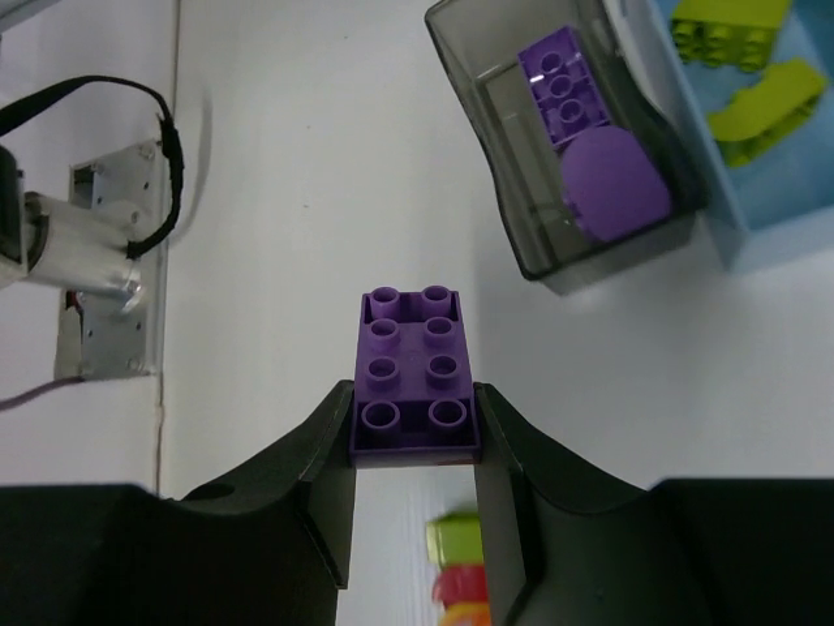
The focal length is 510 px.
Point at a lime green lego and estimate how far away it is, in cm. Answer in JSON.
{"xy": [762, 114], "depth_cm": 22.1}
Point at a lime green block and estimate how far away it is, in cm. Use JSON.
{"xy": [452, 535], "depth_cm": 25.7}
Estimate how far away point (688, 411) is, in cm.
24.9
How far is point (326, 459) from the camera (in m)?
0.089
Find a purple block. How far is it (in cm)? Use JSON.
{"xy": [615, 192], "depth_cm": 24.0}
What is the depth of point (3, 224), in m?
0.310
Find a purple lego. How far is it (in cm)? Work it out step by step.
Position in the image: (412, 391)
Opposite edges: (354, 377), (471, 374)
Apparent span = √((471 − 354)² + (377 − 374)²) = 117 px
Real span ≈ 3.1 cm
Distance from the camera = focal length × real span / apparent span = 510 × 3.1 / 117 = 13.5 cm
